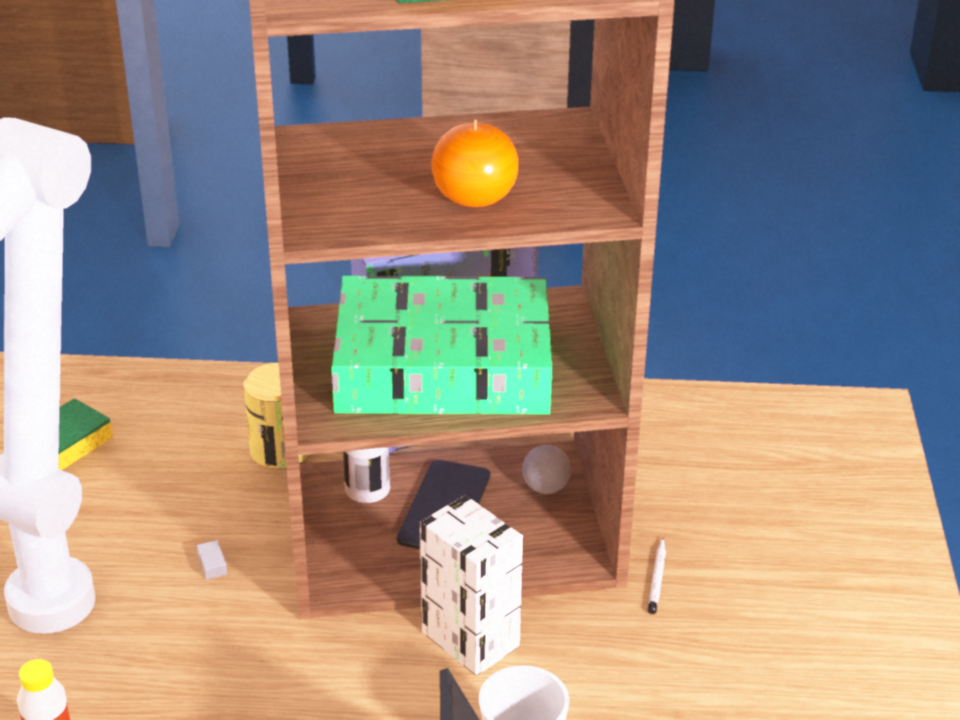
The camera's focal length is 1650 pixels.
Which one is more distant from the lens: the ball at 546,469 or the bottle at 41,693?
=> The ball.
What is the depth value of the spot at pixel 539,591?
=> 1.81 m.
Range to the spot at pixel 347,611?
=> 1.78 m.
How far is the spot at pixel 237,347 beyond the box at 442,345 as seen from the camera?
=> 1.76 m.
